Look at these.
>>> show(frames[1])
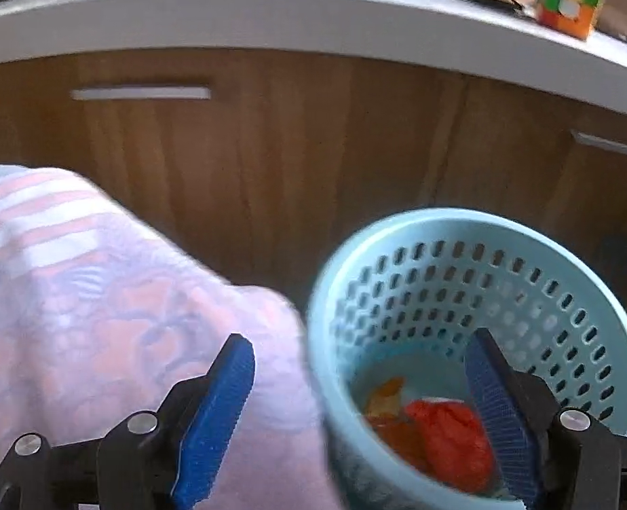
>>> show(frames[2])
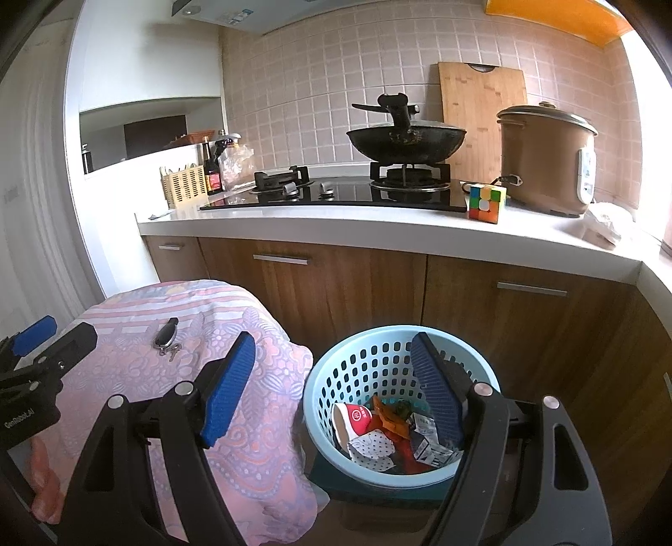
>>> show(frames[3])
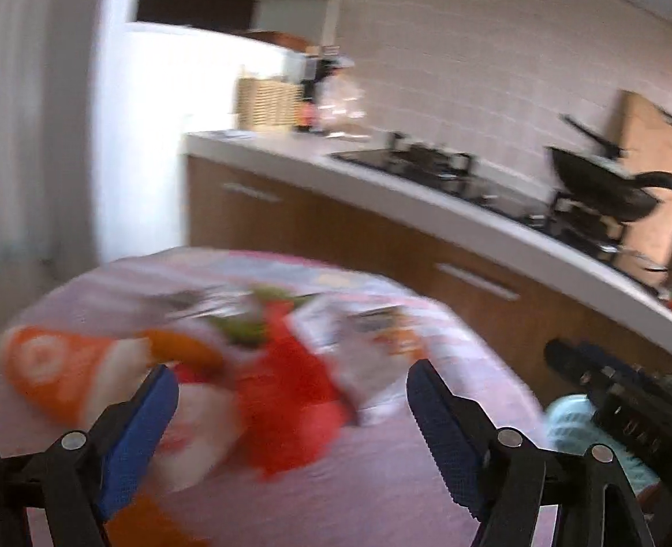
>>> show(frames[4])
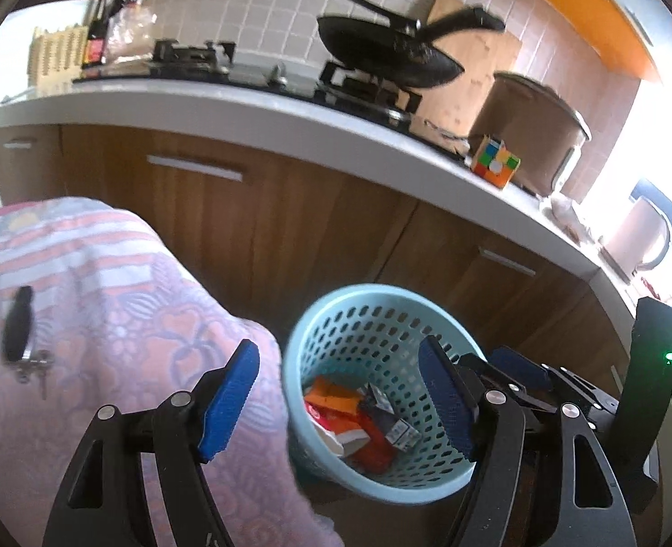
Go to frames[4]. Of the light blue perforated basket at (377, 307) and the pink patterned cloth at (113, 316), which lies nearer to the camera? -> the pink patterned cloth
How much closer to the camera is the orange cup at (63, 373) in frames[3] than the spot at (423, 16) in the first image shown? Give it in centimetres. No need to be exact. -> 8 cm
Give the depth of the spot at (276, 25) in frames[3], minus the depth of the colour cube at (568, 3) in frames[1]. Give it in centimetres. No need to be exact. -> 83 cm
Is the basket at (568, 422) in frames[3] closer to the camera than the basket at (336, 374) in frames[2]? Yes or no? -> no
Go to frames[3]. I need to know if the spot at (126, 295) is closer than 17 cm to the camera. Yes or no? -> no
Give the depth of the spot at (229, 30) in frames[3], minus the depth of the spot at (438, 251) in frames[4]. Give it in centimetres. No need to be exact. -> 66 cm
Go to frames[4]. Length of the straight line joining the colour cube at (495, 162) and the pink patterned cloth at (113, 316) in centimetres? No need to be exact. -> 46 cm
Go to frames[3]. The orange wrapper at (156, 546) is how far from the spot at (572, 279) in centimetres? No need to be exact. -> 59 cm
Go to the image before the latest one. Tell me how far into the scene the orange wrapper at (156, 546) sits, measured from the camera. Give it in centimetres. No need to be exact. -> 15 cm
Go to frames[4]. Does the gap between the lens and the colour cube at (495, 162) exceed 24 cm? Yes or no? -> yes
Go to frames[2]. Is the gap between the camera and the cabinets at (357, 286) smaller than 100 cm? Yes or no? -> yes
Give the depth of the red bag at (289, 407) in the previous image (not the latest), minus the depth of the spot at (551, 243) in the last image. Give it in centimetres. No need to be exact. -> -14 cm
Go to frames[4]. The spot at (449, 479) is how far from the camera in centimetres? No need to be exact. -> 21 cm
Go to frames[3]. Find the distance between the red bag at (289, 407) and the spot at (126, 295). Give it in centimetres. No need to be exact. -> 25 cm
